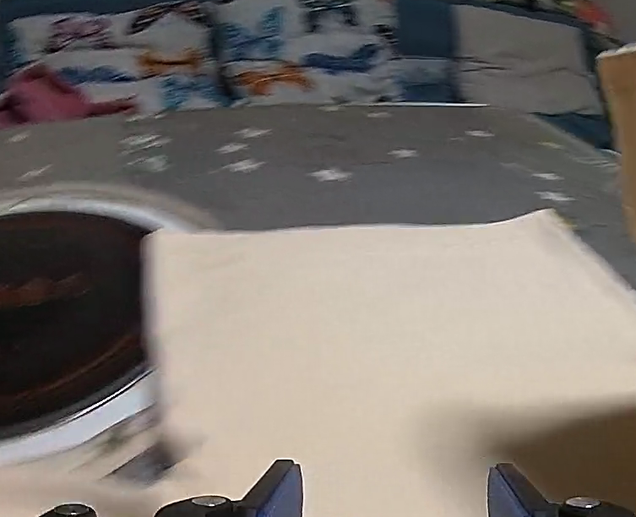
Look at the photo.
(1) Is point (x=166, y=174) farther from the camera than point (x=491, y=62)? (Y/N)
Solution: N.
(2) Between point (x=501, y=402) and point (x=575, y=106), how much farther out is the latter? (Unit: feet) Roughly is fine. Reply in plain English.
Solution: Along the optical axis, point (x=575, y=106) is offset behind point (x=501, y=402) by 6 feet.
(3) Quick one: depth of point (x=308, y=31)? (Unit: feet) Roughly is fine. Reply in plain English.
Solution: As far as I can tell, point (x=308, y=31) is 6 feet from the camera.
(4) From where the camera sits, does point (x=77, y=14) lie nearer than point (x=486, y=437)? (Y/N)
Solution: N.
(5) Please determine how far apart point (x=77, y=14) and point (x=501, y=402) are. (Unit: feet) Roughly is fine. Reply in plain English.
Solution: Straight-line distance, point (x=77, y=14) to point (x=501, y=402): 6 feet.
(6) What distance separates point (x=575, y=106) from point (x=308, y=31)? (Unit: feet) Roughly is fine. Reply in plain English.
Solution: The actual distance between point (x=575, y=106) and point (x=308, y=31) is close to 3 feet.
